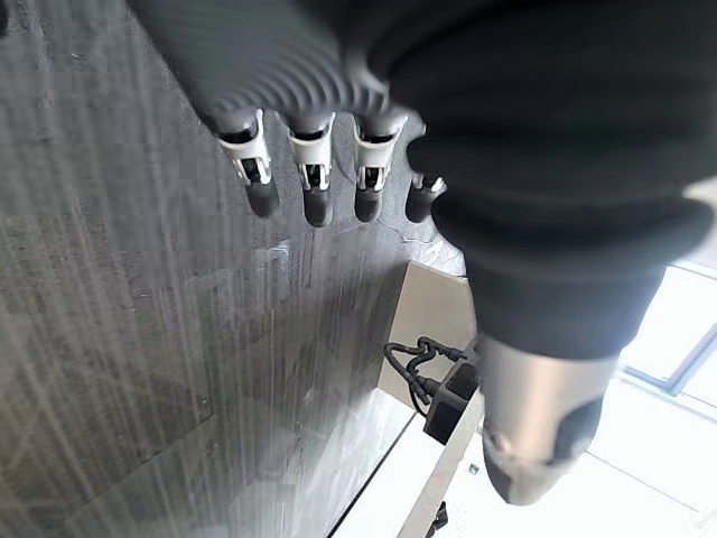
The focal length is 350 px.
please estimate depth for the spot at pixel (299, 64)
around 7.0 cm
What's the camera's distance to the spot at pixel (233, 22)?
around 6.0 cm
Along the viewing direction, how far away is the spot at pixel (464, 439)?
around 107.1 cm
Can you tell how far the spot at pixel (587, 288) is from the camera?
around 5.1 cm
What depth does the camera see the spot at pixel (408, 367) at?
around 168.3 cm
distance from camera to the spot at pixel (553, 363)?
around 6.0 cm
How far off is the spot at pixel (345, 67) from whoever took this picture?
around 6.8 cm
